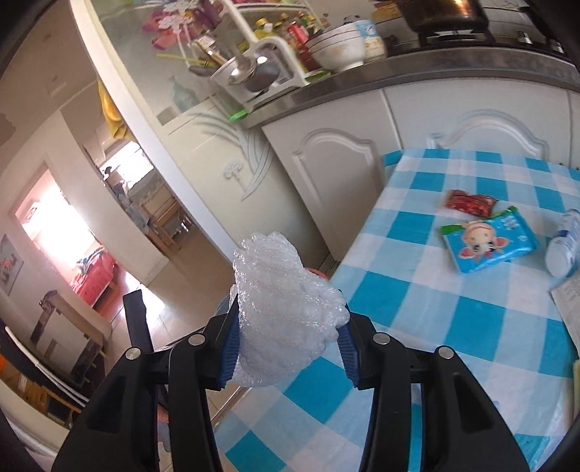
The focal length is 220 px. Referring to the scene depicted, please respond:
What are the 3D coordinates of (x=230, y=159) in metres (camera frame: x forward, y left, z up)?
(0.677, 0.201, 0.263)

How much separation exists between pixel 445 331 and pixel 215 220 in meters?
0.63

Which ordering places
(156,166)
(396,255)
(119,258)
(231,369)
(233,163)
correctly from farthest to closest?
(119,258) → (233,163) → (156,166) → (396,255) → (231,369)

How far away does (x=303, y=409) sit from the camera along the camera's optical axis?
166 mm

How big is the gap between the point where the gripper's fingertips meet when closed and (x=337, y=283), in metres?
0.14

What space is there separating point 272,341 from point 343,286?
174 mm

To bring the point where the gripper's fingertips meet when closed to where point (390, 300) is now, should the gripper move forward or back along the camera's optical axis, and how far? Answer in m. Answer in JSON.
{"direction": "forward", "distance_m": 0.081}

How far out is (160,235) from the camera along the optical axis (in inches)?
90.70

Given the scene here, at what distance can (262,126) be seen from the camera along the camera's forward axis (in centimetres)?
62.5

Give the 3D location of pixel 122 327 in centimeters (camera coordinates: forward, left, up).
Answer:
(182.0, 188.8, -97.6)

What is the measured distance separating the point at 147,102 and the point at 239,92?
0.29 meters

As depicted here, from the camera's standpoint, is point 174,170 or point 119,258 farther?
point 119,258

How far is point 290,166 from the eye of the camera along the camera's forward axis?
69.4 cm

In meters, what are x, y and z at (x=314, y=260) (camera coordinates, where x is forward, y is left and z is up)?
(1.021, -0.105, -0.093)

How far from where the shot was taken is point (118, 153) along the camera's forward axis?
277.6 centimetres

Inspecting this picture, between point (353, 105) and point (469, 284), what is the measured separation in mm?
418

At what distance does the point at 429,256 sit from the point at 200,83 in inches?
30.15

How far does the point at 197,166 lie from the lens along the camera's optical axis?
0.61 meters

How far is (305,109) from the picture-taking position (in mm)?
492

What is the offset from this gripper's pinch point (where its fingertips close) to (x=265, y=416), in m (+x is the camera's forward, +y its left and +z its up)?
(0.043, 0.028, -0.142)

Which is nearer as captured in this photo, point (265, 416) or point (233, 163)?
point (265, 416)

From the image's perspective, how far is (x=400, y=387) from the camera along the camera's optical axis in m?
0.05

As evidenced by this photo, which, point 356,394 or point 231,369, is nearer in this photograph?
point 231,369

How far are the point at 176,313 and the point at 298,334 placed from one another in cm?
174.2

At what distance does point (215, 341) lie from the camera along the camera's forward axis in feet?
0.26

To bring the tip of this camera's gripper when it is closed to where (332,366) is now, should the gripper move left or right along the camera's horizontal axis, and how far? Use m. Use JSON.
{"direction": "right", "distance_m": 0.038}

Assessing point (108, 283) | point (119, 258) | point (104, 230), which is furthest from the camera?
point (108, 283)
